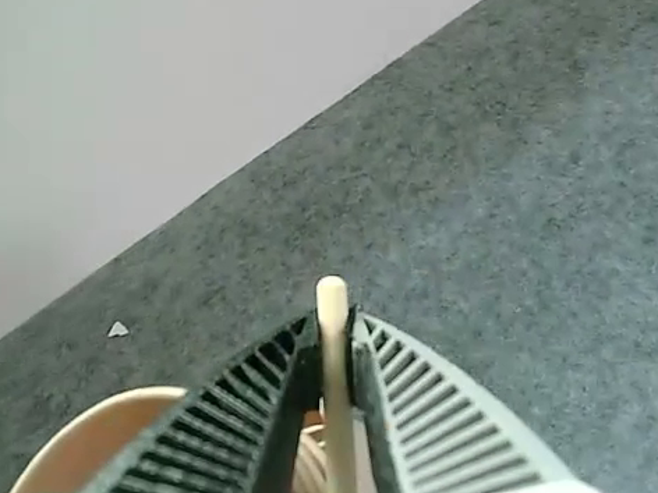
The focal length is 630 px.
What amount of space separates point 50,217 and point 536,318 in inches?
10.59

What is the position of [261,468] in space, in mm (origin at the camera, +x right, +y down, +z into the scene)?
(-10, 32, 92)

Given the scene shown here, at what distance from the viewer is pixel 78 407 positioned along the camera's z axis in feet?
1.166

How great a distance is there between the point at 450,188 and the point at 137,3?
0.626ft

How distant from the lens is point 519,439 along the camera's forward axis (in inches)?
3.56

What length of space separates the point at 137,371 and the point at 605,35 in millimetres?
344

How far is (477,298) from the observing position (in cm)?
32.2

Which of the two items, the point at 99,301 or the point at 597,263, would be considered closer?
the point at 597,263

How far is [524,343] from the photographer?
304 mm

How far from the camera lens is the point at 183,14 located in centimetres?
32.8

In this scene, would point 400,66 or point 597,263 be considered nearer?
point 597,263

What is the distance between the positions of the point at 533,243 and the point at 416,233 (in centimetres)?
6.4

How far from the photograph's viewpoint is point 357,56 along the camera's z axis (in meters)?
0.407

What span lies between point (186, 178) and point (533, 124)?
21.4 cm

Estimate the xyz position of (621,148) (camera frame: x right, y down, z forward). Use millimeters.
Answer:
(163, -55, 343)

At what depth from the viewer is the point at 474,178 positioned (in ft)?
1.176

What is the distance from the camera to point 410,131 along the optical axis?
0.386 metres

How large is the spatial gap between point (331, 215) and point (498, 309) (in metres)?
0.114

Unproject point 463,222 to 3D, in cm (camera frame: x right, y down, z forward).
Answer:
(7.5, -1.4, 34.6)

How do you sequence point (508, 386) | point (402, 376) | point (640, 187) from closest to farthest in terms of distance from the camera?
point (402, 376) → point (508, 386) → point (640, 187)

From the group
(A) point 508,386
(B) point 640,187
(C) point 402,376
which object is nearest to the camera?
(C) point 402,376

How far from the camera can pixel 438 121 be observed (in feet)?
1.263

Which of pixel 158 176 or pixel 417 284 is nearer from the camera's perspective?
pixel 417 284
